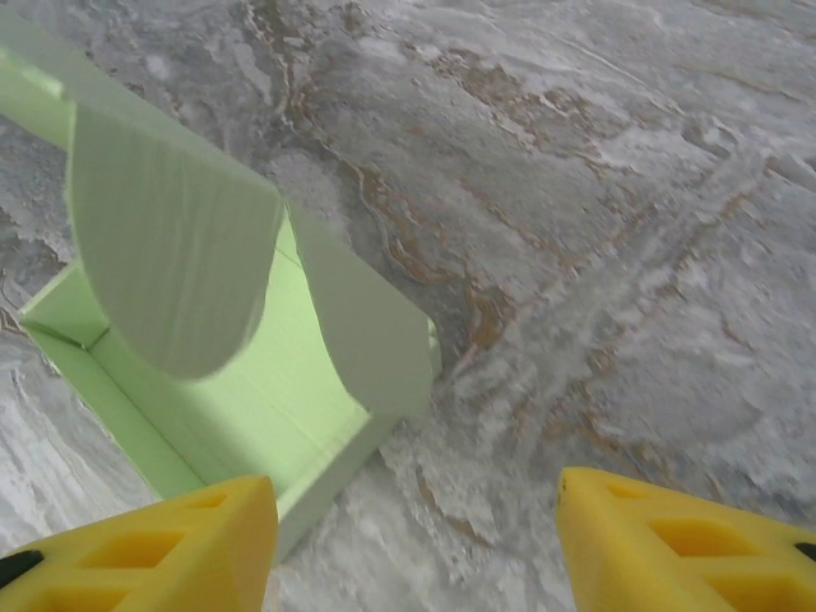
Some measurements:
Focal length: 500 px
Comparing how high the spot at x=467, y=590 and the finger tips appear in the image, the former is lower.
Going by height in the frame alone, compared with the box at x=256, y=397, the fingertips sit lower.
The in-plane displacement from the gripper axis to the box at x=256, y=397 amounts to 69 mm to the left and 59 mm down.
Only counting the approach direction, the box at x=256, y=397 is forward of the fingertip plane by 114 mm.
